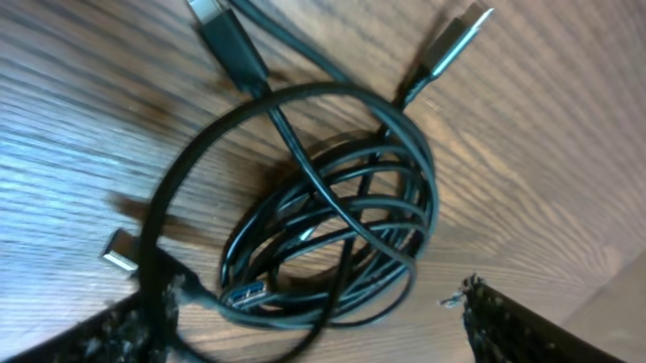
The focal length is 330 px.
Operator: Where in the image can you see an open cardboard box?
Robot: not found
Operator: Tell me the distance from the viewpoint to the flat plug at (218, 24). Use centimetres. Round it. Just the number.
Robot: 10
Operator: Say the depth of the point at (477, 207). Use centimetres. Round it. Just the number.
Robot: 24
Operator: depth check: the point at (425, 37) vs the point at (343, 224), which is farther
Robot: point at (343, 224)
Operator: Taking 7 cm as the threshold, is the slim jack at (455, 40) beyond it from the camera?
Robot: yes
Operator: what is distance of the coil at (347, 218) to the camera
Use centimetres. Round it. Just the number.
Robot: 14
